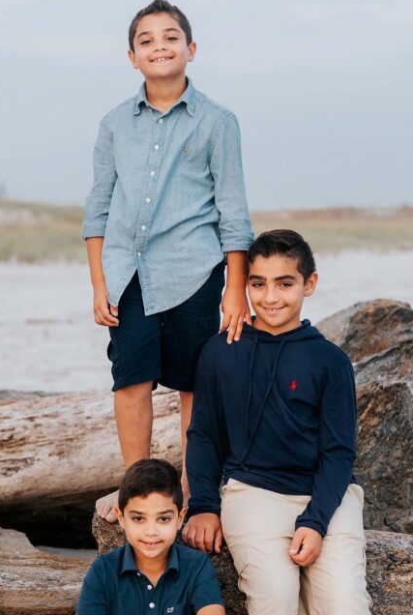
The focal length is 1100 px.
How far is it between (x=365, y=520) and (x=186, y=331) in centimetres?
158

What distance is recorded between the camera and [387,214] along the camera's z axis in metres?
46.6

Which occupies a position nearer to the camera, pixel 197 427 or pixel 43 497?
pixel 197 427

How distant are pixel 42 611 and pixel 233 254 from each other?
1719 millimetres

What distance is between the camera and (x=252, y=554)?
3721 millimetres

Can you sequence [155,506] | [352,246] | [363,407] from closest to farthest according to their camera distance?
[155,506] < [363,407] < [352,246]

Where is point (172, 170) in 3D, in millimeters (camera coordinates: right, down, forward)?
(-134, -540, 4361)

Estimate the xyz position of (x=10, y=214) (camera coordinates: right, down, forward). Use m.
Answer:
(-6.32, -3.00, 35.26)

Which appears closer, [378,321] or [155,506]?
[155,506]

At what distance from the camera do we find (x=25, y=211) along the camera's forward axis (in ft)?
117

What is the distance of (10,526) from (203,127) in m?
2.64

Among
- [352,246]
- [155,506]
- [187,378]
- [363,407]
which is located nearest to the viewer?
[155,506]

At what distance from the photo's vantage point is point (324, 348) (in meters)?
3.97

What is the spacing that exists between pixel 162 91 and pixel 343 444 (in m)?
1.58

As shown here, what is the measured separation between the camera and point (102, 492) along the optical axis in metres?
5.58

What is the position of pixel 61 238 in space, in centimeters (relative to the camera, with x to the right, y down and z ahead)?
(-382, -182, 2885)

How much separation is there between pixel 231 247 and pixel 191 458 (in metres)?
0.85

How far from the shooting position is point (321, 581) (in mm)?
3672

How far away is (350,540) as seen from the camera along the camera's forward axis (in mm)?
3745

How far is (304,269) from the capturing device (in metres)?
4.04

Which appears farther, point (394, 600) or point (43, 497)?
point (43, 497)

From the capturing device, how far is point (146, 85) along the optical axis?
4.43 metres

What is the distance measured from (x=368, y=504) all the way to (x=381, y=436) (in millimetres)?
340
